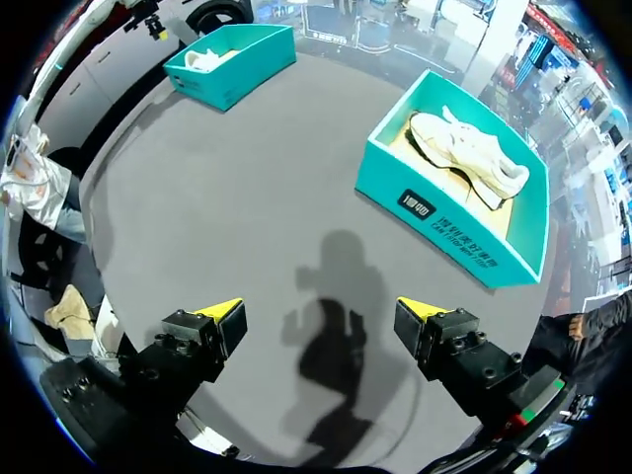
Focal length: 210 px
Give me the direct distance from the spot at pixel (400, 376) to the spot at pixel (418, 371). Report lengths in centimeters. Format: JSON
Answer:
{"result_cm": 3.6}
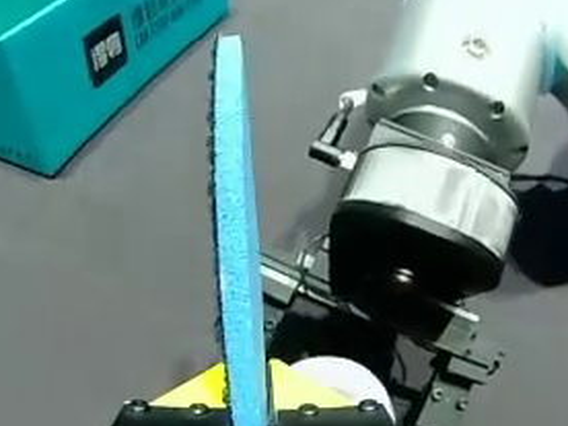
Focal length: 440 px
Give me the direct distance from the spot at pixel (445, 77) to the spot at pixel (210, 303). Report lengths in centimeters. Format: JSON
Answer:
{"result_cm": 20.0}
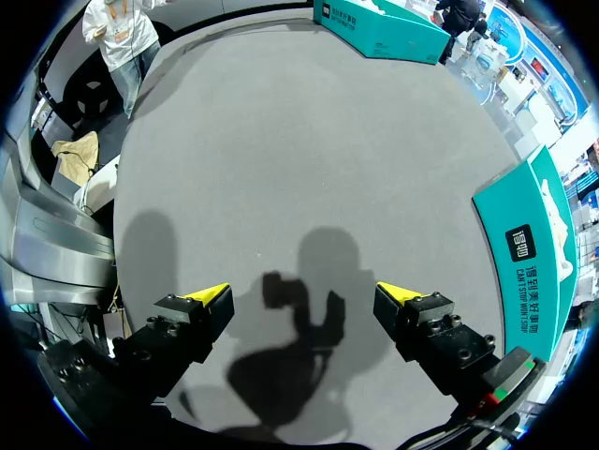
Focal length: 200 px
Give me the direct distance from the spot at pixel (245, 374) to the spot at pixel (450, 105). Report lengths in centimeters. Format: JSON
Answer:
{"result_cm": 65.6}
